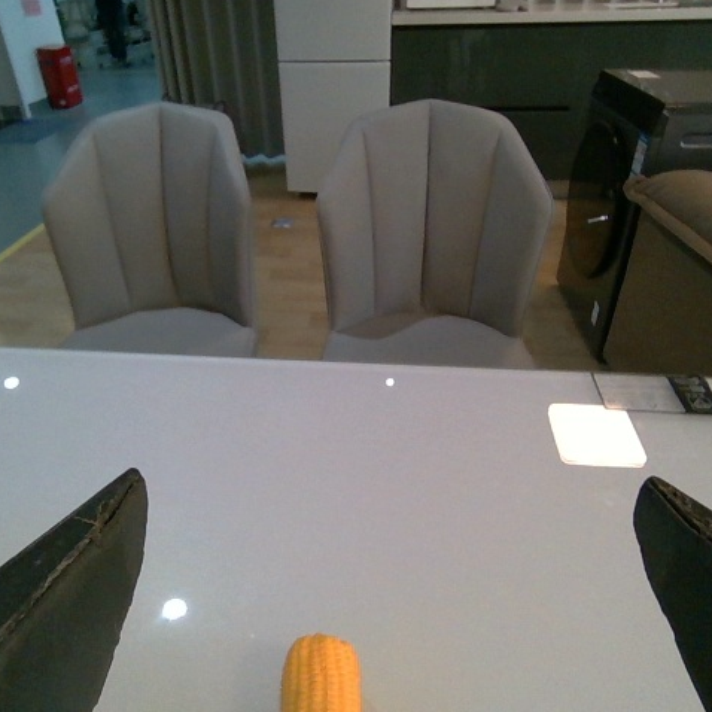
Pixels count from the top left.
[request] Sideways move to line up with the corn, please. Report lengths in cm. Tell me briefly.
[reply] Estimate: 2 cm left.
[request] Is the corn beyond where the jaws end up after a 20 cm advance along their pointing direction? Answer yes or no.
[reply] no
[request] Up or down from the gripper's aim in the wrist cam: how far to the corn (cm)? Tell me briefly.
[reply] Should be 27 cm down.
